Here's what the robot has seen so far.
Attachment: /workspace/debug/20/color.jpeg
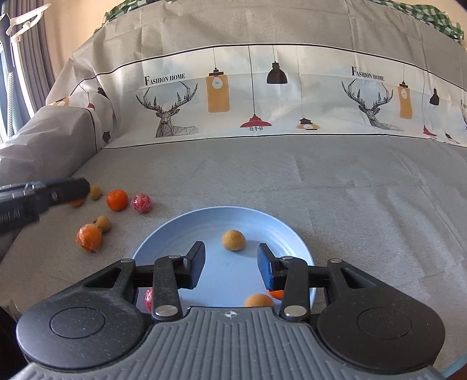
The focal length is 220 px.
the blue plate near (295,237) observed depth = 23.5cm
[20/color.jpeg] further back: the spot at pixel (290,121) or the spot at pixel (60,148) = the spot at pixel (290,121)
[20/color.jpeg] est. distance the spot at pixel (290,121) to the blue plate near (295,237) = 40.4cm
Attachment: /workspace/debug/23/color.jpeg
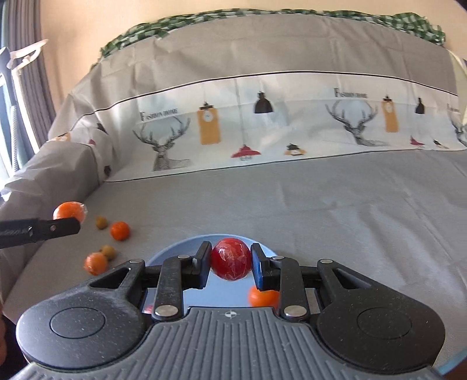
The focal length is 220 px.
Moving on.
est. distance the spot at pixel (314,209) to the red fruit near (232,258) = 29.1cm
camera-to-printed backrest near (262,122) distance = 61.3cm
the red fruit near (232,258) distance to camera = 12.2cm
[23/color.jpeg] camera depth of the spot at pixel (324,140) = 59.1cm
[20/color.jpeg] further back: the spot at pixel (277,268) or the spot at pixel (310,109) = the spot at pixel (310,109)
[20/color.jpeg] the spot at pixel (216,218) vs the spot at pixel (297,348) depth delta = 24.1cm
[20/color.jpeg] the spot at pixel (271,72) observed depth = 52.7cm
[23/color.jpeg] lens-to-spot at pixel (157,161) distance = 63.6cm
